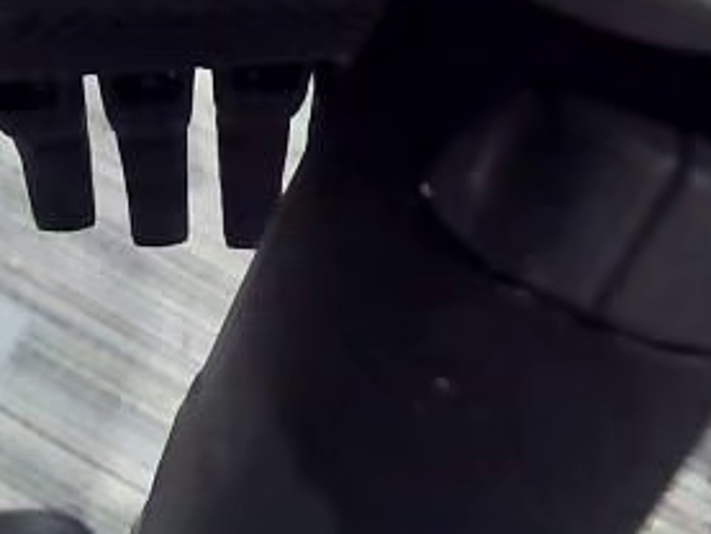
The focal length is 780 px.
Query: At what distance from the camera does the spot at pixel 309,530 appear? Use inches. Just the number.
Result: 3.2
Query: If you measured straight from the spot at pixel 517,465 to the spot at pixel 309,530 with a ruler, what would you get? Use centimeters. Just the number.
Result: 2.6
